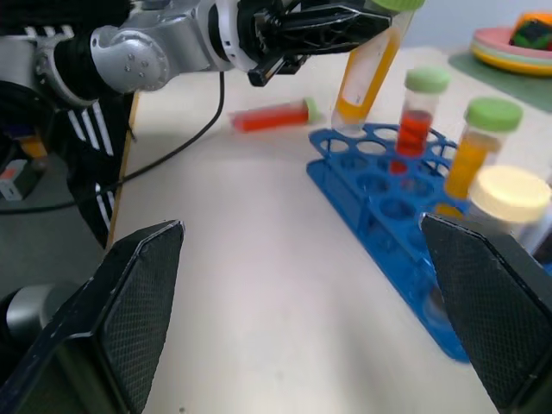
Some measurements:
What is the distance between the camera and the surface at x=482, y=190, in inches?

Around 6.7 inches.

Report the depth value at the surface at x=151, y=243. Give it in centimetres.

Estimated at 7.8 centimetres.

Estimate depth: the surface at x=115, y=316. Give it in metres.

Approximately 0.060 metres.

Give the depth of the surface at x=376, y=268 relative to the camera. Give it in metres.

It's 0.278 metres away.

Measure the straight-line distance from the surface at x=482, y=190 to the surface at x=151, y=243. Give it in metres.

~0.162 metres

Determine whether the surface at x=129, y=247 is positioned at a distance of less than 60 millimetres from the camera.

no

